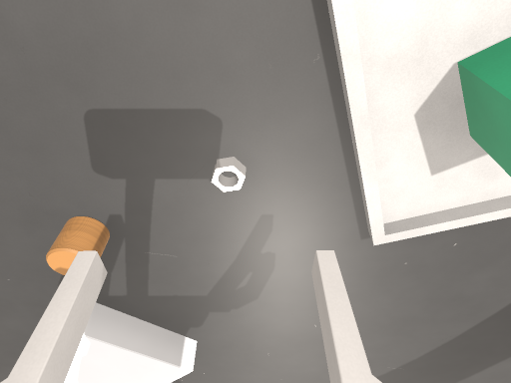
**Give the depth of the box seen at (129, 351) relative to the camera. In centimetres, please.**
Somewhere near 25.7 cm.

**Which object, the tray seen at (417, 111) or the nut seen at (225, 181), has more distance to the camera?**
The nut is further away.

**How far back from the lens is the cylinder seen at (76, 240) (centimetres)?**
Estimated at 18.4 cm.

